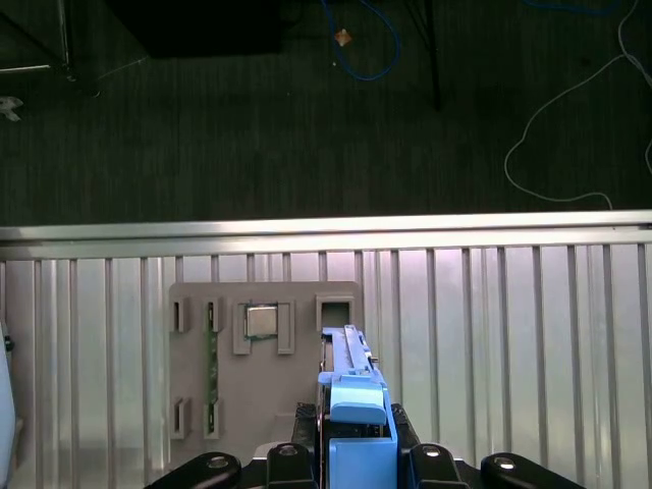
Which lies at a shorter distance from the camera: the disk at x=349, y=392 or the grey fixture plate at x=265, y=357? -> disk
Which would the camera see as farther away: the surface at x=136, y=463 or the surface at x=191, y=213? -> surface at x=191, y=213
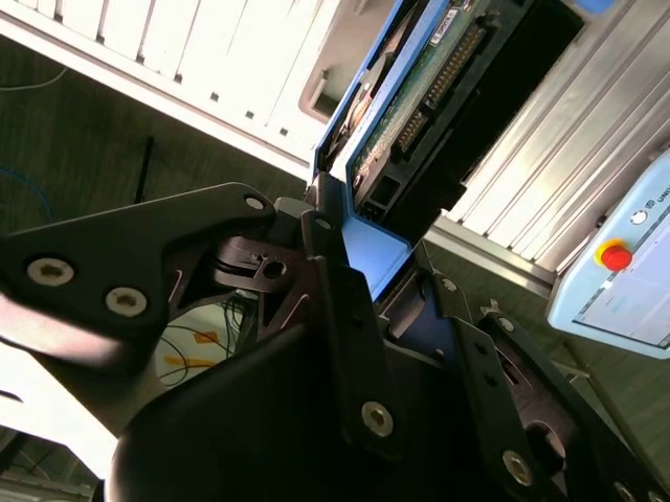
Which lies at a shorter distance from the camera: the teach pendant at x=618, y=263 or the disk at x=429, y=94? -> disk
Which would the camera see as farther away: the surface at x=579, y=241 or the blue side rail at x=382, y=246? -> surface at x=579, y=241
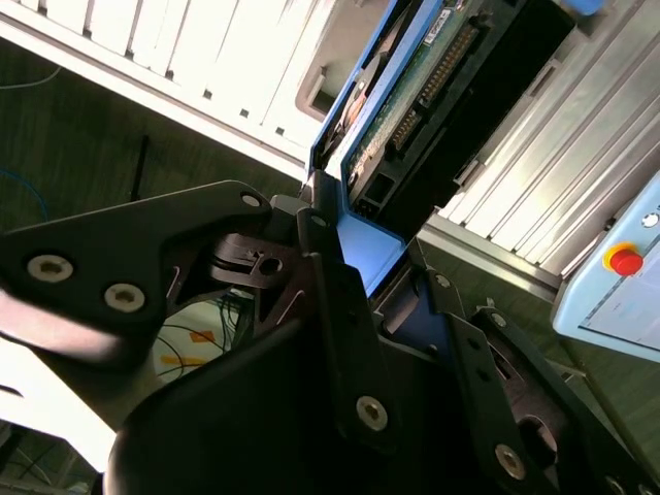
Which lies at a shorter distance from the camera: the surface at x=491, y=29 or the surface at x=593, y=302? -> surface at x=491, y=29
Which would the camera see as farther away: the disk at x=437, y=77 or the surface at x=56, y=472? -> surface at x=56, y=472
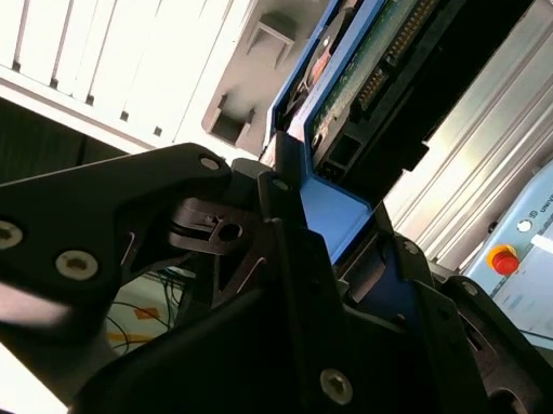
Which lies at a shorter distance from the camera: the surface at x=218, y=314 or the disk at x=380, y=50? -> surface at x=218, y=314
Which would the camera see as farther away: the surface at x=436, y=22 or the surface at x=152, y=307? -> surface at x=152, y=307
